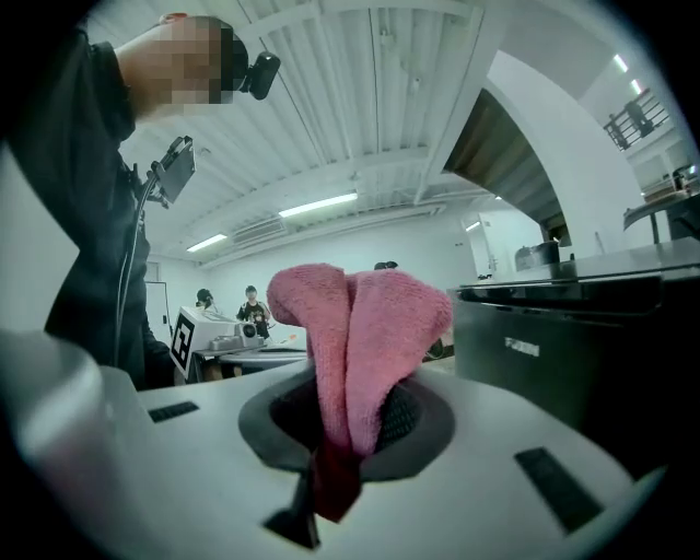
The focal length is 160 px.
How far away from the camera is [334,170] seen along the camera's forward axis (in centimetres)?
206.3

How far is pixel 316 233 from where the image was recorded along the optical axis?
139.90 inches

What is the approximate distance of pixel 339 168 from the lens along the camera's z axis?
2047 millimetres

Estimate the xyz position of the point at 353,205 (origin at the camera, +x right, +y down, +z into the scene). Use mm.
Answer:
(153, -1492, 3276)

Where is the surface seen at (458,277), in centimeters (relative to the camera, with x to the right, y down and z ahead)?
(248.8, 1.2, 325.2)

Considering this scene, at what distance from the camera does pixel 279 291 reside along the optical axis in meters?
0.092

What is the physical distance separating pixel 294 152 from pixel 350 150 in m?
0.736

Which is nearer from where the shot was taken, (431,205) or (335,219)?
(431,205)

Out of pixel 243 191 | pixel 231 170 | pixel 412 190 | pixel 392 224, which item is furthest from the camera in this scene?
pixel 392 224

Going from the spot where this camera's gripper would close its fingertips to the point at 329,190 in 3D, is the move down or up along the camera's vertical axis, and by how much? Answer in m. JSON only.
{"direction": "up", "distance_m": 1.513}

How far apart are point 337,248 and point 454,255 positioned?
266.3cm

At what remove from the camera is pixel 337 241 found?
373.9 centimetres

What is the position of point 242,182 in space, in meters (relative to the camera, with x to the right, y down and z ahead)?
(-1.543, -1.403, 2.014)

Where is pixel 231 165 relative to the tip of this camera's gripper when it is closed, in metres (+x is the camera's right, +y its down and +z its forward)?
(-1.482, -1.491, 1.533)

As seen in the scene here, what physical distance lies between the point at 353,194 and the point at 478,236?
3.171 m

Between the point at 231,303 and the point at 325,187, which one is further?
the point at 231,303

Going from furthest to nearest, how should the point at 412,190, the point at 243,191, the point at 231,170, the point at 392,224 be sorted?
the point at 392,224, the point at 412,190, the point at 243,191, the point at 231,170

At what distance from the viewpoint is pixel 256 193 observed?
2.285m

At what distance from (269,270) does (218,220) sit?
173.0 centimetres

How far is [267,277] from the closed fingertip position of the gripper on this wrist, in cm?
427.0

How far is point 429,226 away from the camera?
3441 millimetres

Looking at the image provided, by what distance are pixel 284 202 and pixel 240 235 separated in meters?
1.570

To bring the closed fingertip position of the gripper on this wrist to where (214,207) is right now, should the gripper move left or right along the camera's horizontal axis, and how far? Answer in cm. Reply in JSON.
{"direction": "left", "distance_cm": 235.0}

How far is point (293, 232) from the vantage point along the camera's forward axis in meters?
3.662

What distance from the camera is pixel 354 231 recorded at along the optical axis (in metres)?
3.692

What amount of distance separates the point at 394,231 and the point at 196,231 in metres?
4.212

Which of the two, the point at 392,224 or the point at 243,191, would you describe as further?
the point at 392,224
